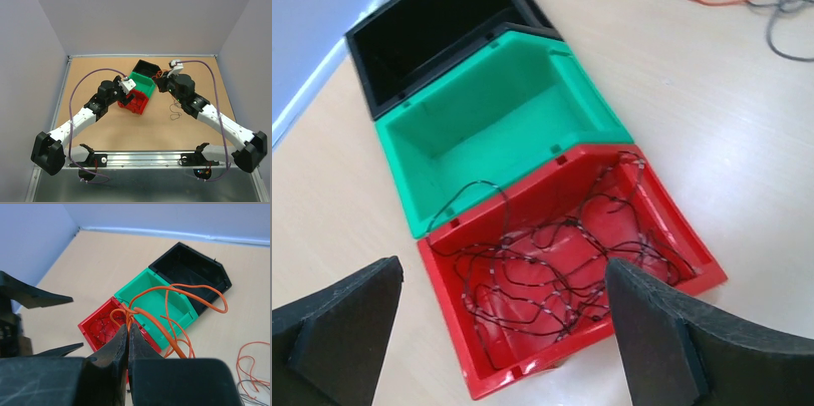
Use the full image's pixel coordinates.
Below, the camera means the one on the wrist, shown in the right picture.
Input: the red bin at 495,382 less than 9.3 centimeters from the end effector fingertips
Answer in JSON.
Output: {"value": false}
